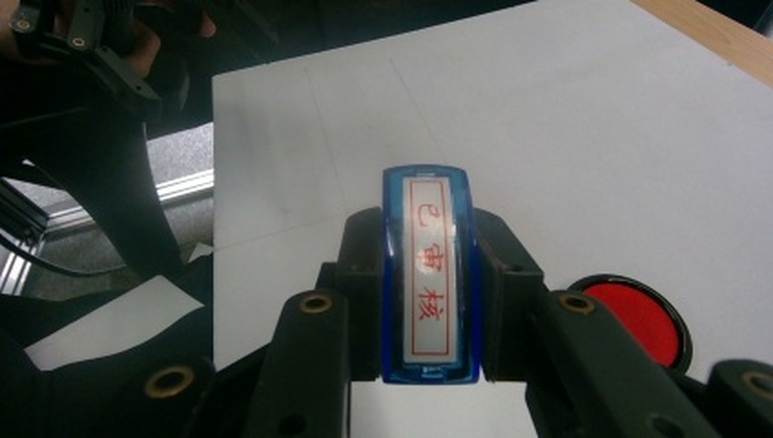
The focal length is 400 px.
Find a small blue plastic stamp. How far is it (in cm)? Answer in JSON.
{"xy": [431, 354], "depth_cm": 8.2}
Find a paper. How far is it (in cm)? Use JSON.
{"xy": [141, 314], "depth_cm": 31.9}
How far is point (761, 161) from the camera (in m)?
0.302
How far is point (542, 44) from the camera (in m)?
0.426
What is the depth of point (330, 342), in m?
0.061
